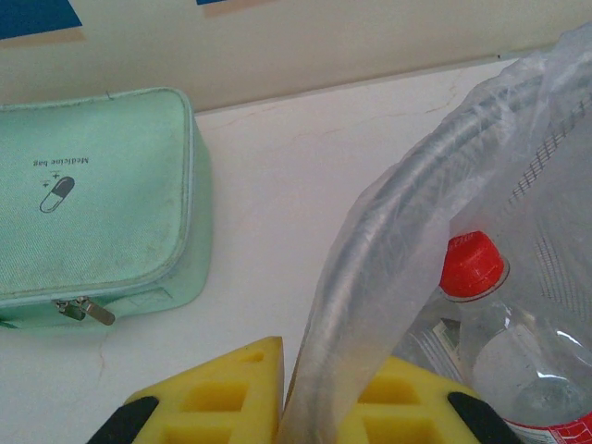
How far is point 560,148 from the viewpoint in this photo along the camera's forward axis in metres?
0.127

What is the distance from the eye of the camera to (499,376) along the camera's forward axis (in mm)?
169

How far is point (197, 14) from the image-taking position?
0.402 metres

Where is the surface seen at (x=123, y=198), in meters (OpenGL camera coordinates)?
(-0.156, 0.021, -0.326)

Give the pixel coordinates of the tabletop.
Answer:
(277, 176)

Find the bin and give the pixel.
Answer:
(416,184)

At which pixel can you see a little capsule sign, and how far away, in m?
(56, 193), 0.334 m

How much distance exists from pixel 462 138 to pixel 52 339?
0.410m

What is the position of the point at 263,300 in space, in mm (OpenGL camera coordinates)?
(-34, -79, -366)

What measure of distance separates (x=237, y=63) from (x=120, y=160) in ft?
0.685

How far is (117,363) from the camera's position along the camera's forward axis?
1.123 feet

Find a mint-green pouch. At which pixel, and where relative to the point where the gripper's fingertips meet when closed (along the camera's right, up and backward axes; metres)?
(92,194), offset (-0.188, 0.059, -0.238)

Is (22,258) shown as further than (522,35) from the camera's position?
No

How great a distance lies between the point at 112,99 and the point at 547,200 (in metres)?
0.399

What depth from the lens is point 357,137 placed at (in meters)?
0.459

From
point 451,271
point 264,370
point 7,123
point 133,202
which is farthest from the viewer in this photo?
point 7,123

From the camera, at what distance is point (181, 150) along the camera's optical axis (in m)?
0.348

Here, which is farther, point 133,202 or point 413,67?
point 413,67

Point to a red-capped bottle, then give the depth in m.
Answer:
(490, 324), 0.171 m

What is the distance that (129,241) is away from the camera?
0.996ft

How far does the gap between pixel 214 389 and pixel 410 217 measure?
0.057 meters

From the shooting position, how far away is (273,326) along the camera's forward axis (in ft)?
1.160
